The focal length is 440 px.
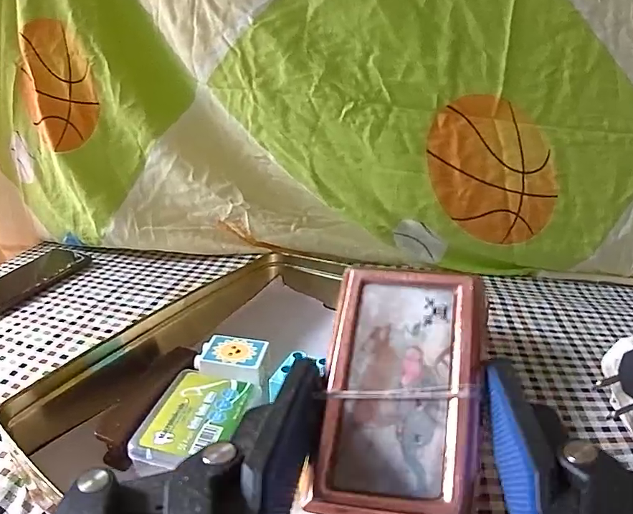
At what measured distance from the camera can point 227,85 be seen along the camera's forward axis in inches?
16.90

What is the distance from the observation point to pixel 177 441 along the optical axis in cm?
18.9

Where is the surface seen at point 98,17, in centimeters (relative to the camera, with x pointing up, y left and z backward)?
(26.7, 26.4, -40.5)

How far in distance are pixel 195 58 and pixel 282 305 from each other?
0.902ft

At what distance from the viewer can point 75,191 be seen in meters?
0.46

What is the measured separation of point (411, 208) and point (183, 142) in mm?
261

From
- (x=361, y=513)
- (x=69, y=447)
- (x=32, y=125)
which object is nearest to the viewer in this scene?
(x=361, y=513)

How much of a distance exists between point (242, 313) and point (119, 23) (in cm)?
35.5

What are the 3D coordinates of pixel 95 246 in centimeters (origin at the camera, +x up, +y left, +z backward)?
(1.2, 27.7, -49.7)

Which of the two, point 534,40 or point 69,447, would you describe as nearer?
point 69,447

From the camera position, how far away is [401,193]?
1.457 feet

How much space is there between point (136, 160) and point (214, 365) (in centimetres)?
30.9

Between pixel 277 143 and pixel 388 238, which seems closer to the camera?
pixel 277 143

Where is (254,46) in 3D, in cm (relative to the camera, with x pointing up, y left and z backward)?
(20.8, 6.9, -40.3)

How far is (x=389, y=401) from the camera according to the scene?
10.5cm

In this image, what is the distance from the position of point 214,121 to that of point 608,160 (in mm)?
440

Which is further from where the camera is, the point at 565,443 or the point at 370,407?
the point at 370,407

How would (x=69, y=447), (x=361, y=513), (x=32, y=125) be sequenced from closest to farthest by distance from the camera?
(x=361, y=513), (x=69, y=447), (x=32, y=125)

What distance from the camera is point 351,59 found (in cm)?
39.9

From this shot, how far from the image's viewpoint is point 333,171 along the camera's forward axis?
0.45 metres

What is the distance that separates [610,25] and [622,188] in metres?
0.19

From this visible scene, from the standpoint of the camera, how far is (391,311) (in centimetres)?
12.0

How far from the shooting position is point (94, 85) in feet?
1.41
